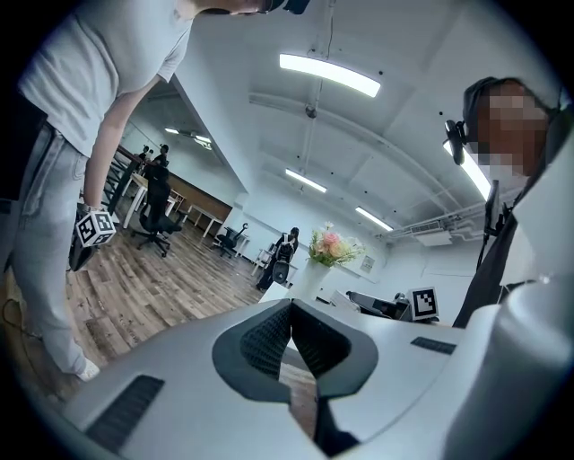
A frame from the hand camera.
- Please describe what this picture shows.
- A fisheye view past a dark gripper shows a bright room with a wooden floor, several people, office chairs, tables, and a vase of flowers.
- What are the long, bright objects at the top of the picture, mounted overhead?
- Ceiling light fixtures
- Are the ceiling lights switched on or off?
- The ceiling lights are switched on.
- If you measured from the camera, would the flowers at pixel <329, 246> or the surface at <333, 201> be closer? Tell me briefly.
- the flowers at pixel <329, 246>
